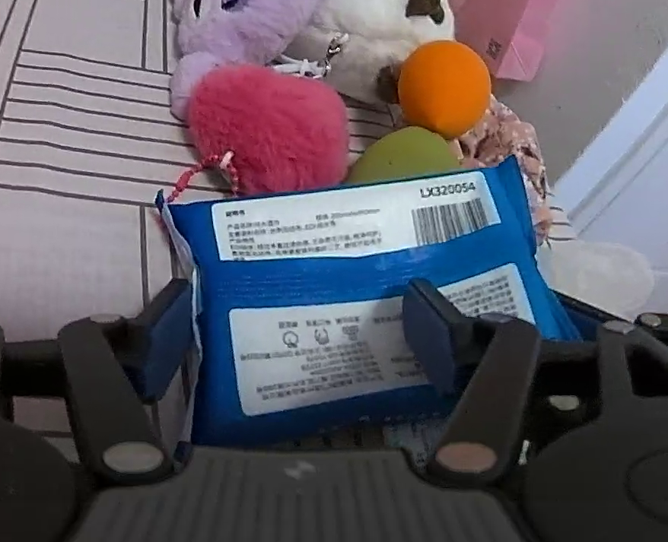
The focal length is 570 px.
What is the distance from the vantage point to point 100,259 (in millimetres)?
168

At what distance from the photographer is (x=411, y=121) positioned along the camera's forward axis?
0.728ft

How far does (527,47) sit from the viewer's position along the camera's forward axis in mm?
754

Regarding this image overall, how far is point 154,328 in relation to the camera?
0.364 ft

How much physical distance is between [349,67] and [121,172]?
11.2 centimetres

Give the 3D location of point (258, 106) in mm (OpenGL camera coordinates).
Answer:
(-26, 57, -190)

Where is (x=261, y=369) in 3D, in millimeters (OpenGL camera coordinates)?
(-19, -27, -150)

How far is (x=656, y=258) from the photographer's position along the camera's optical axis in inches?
42.26

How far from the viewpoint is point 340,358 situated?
0.154 m

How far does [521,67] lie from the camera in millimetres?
778

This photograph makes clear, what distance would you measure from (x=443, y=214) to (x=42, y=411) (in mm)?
132

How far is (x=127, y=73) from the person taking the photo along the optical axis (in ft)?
0.718

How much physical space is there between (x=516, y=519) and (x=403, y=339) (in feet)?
0.335

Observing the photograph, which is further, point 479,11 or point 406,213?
point 479,11

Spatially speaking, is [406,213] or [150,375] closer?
[150,375]

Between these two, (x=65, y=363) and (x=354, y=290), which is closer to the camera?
(x=65, y=363)
